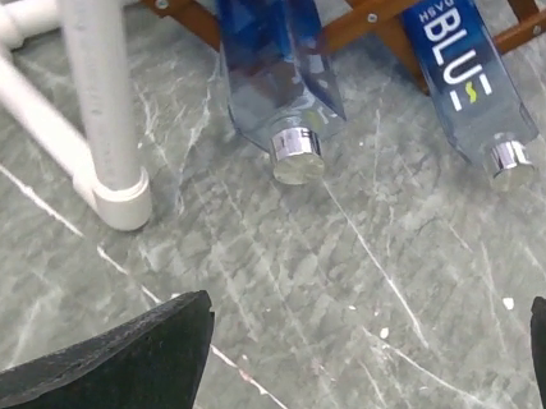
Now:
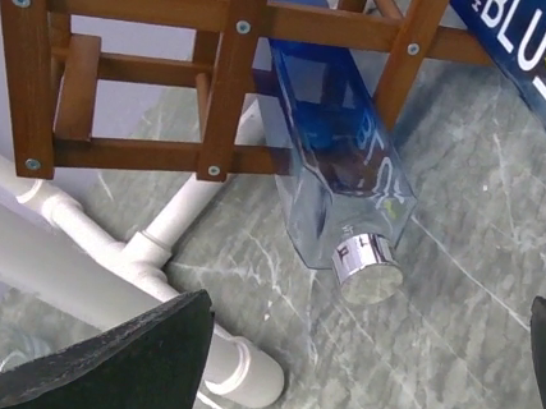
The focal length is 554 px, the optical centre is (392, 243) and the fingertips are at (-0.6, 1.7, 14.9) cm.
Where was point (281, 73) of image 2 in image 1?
out of view
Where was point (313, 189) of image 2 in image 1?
[291, 74]
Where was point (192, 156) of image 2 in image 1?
out of view
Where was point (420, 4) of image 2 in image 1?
out of view
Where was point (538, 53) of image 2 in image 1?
[462, 77]
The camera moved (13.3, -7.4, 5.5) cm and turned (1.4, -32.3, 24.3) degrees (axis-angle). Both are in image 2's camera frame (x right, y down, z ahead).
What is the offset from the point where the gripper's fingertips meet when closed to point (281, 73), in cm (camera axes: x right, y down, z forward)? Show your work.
Same point in image 1: out of view, so can't triangulate
Depth ≈ 34.9 cm
Right of the camera = (x - centre x) · depth / focal length = (281 - 392) · 34.9 / 554 = -7.0 cm
Down from the camera = (y - centre y) · depth / focal length = (73 - 243) · 34.9 / 554 = -10.7 cm
Offset = (right, down, depth) - fingertips = (-7.0, -10.7, 34.9) - (-0.6, 1.7, 14.9) = (-6.4, -12.4, 20.0) cm
Between the fingers? no
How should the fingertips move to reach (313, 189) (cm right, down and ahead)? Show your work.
Same point in image 1: (291, 74)
Lens distortion: small
Without the rotation = (291, 74) rotated by (-1.4, 32.3, -24.3) degrees = (543, 75)
Parallax in x = 543 - 313 = 230 px
Pixels from centre = 543 - 392 = 151 px
Depth = (focal length · move right - pixels from centre · move ahead) / parallax = (554 · 13.3 - 151 · 5.5) / 230 = (7368.2 - 830.5) / 230 = 6537.7 / 230 = 28.4 cm
Right of the camera = (x - centre x) · depth / focal length = (313 - 392) · 28.4 / 554 = -4.0 cm
Down from the camera = (y - centre y) · depth / focal length = (189 - 243) · 28.4 / 554 = -2.8 cm
Offset = (right, down, depth) - fingertips = (-4.0, -2.8, 28.4) - (-0.6, 1.7, 14.9) = (-3.4, -4.5, 13.5) cm
Between the fingers? no
